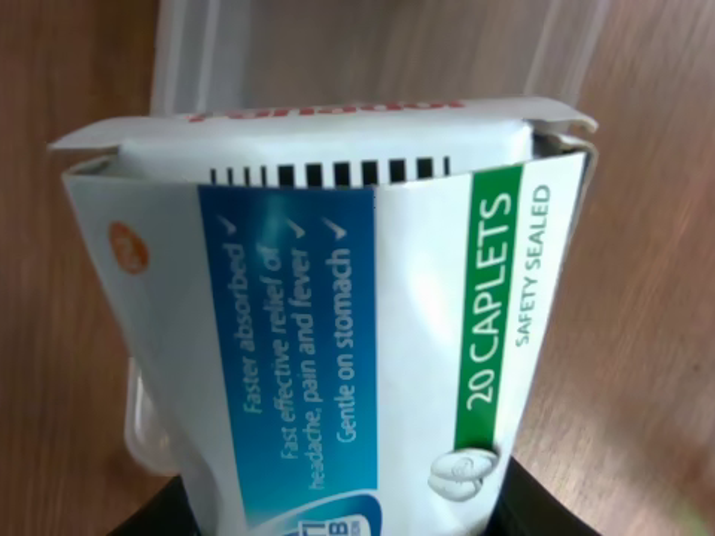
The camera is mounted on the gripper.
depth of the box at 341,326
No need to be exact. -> Roughly 0.05 meters
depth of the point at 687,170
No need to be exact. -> Roughly 0.27 meters
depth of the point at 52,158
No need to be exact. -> Roughly 0.26 meters
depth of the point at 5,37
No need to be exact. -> Roughly 0.24 meters
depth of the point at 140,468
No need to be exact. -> Roughly 0.32 meters
